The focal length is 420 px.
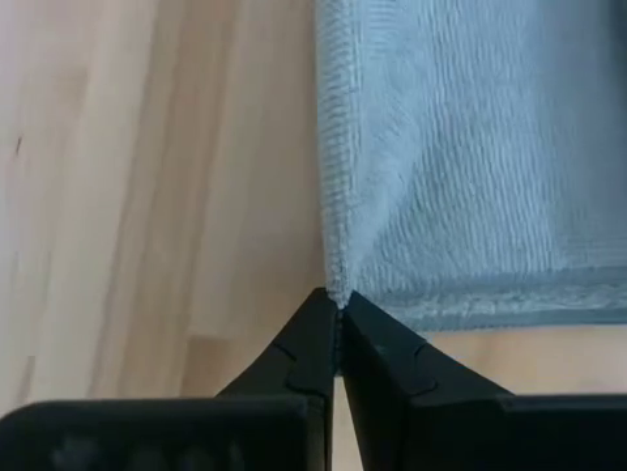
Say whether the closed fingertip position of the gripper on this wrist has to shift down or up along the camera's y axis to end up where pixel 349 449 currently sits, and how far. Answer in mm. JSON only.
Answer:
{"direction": "down", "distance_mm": 41}

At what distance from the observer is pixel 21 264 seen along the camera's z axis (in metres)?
0.120

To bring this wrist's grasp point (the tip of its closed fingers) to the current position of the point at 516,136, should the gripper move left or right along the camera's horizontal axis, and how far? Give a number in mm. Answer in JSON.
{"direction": "right", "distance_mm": 49}

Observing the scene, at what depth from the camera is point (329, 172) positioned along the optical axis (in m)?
0.104

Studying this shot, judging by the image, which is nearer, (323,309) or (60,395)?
(323,309)

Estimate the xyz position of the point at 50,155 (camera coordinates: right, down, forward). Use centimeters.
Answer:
(-7.8, -2.4, 12.3)

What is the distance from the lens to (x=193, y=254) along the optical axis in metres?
0.121

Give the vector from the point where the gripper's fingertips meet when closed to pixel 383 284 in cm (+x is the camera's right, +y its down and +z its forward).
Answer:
(1.0, -0.6, 0.2)

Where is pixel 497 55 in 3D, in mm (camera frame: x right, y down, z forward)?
(53, -52, 123)

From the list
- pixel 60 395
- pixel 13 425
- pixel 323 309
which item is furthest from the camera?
pixel 60 395

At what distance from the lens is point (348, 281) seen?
0.103 metres

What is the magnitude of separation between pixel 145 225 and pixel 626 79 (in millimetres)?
145

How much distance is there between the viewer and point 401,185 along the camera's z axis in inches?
4.52

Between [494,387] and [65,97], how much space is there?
135 millimetres

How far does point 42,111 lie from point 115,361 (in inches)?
3.04

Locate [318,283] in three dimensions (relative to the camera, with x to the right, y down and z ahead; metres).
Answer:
(0.001, 0.014, 0.122)

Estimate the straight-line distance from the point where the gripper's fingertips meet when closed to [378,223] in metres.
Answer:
0.023

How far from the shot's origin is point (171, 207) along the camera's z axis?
123mm

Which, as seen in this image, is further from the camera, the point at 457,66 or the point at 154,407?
the point at 457,66

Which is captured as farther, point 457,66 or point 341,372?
point 457,66

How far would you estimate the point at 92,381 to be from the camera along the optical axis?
11.7 cm

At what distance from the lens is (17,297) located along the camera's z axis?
0.119 meters

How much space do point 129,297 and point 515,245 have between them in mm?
108

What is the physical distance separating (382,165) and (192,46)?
0.224 feet

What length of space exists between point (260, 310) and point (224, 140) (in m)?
0.051

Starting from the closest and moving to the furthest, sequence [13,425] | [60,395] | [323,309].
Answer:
1. [13,425]
2. [323,309]
3. [60,395]

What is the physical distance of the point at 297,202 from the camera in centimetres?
12.4
